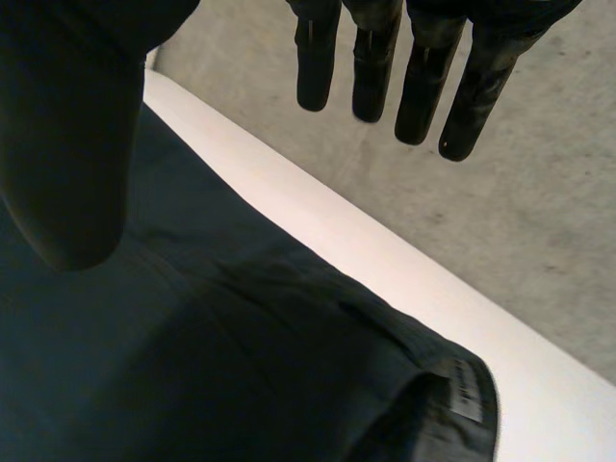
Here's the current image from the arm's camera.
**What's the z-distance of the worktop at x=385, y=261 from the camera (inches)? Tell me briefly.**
The distance between the lens and the worktop at x=385, y=261 is 24.5 in.

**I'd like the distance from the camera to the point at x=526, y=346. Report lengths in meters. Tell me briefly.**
The estimated depth of the point at x=526, y=346 from the camera is 0.598 m.

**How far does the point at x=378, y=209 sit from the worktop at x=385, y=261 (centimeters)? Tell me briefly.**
From the worktop at x=385, y=261 to the point at x=378, y=209 it is 16.9 cm.

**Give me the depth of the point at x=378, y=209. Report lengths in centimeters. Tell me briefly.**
The point at x=378, y=209 appears at a camera distance of 76.3 cm.

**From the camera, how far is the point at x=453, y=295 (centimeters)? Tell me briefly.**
The depth of the point at x=453, y=295 is 63.5 cm.

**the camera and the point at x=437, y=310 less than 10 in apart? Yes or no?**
No

